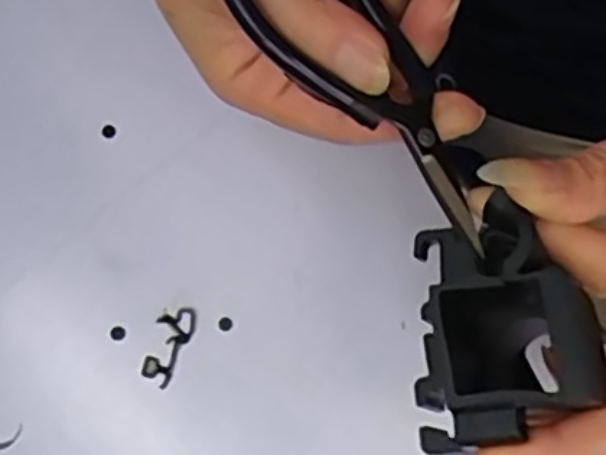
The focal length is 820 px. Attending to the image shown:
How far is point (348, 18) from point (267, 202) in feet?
0.366

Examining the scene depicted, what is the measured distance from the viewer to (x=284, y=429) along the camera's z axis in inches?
11.80

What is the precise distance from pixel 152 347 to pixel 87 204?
0.061 m

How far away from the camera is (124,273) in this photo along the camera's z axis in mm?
313

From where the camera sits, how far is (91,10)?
0.332 m

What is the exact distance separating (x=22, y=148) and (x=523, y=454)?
0.730ft

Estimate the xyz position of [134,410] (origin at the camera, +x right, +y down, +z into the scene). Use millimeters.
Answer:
(-61, 67, 303)

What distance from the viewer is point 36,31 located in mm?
331

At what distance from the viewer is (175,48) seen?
0.325 meters

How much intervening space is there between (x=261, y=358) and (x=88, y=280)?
72 mm

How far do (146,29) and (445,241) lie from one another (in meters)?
0.165

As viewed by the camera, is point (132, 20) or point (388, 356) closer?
point (388, 356)

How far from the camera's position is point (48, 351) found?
309 millimetres

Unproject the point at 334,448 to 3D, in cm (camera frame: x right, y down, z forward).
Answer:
(1.1, 8.0, 29.7)

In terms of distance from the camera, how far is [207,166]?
31.7 cm

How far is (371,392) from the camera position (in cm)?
29.9

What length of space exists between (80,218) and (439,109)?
0.155 m

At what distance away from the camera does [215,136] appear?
318mm

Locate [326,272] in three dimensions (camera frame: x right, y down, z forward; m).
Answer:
(0.009, 0.017, 0.307)
